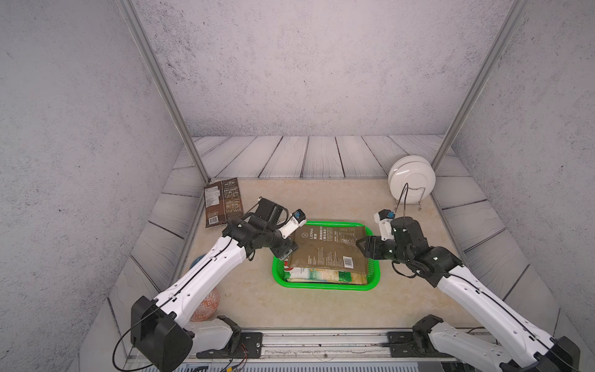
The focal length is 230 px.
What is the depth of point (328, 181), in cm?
122.6
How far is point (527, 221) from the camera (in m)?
0.712
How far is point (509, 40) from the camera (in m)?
0.768
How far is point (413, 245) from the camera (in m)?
0.567
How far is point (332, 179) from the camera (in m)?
1.244
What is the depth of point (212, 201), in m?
1.124
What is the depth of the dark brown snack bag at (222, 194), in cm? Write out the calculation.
Physical size ≈ 16.8 cm
Edges: (204, 198), (239, 191)
Apparent size = √((239 − 204)² + (198 − 191)²) = 36 px
Depth = focal length × physical size / apparent size = 230 × 16.8 / 36 = 107.3 cm
